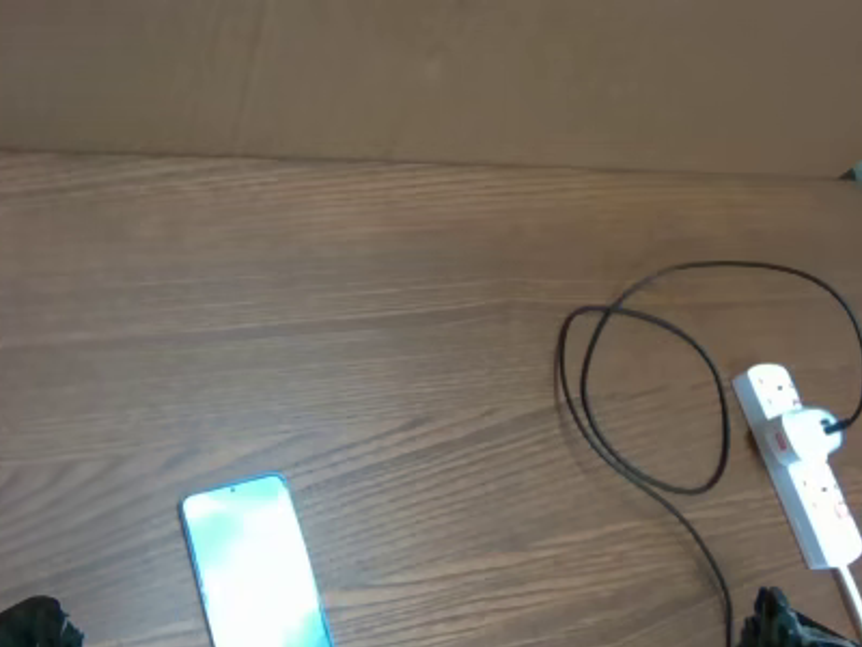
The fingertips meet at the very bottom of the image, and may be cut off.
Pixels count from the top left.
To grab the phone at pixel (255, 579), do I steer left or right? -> From the hand's current position, the phone at pixel (255, 579) is to the left.
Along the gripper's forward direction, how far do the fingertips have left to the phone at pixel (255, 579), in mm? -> Ignoring sideways offset, the phone at pixel (255, 579) is ahead of the fingertips along the approach axis by 305 millimeters.
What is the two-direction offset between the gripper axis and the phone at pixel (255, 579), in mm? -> To center the phone at pixel (255, 579) on the tool axis, the gripper moves 113 millimeters to the left and 258 millimeters down.
